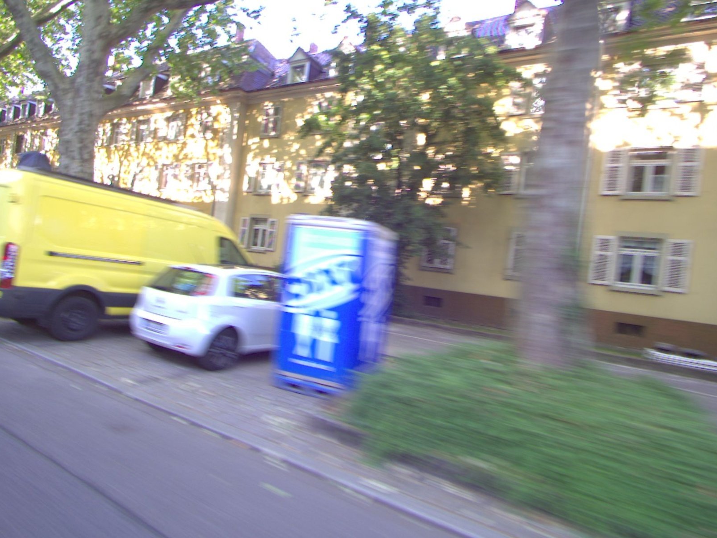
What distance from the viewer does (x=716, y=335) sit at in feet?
43.3

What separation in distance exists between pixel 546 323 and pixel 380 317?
7.46 feet

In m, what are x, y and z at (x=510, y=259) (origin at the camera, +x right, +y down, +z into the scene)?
(5.68, -0.33, 16.53)

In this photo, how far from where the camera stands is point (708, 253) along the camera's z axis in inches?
531

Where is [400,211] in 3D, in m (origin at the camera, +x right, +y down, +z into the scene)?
(1.35, -1.73, 14.04)

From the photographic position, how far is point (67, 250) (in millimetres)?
6863

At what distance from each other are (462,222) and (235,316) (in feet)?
42.2

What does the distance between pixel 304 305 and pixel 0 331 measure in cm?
537

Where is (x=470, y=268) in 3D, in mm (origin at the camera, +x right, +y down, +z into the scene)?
(4395, -15, 17317)

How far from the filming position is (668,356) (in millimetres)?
10969

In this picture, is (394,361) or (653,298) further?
(653,298)

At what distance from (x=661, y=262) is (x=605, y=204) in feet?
8.12

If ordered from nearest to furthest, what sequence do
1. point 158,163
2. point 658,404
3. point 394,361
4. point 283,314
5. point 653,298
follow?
point 658,404
point 283,314
point 394,361
point 653,298
point 158,163

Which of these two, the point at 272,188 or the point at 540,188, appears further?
the point at 272,188

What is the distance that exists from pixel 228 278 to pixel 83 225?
2.61 meters

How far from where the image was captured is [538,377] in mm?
4324

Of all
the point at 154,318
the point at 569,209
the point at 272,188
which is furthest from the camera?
the point at 272,188

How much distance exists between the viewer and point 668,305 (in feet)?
45.6

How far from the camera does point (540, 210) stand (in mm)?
4880

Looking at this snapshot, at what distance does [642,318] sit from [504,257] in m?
4.79

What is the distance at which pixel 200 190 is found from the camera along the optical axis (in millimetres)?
25601

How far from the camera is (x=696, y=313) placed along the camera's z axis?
1354 cm

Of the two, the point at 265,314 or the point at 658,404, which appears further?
the point at 265,314
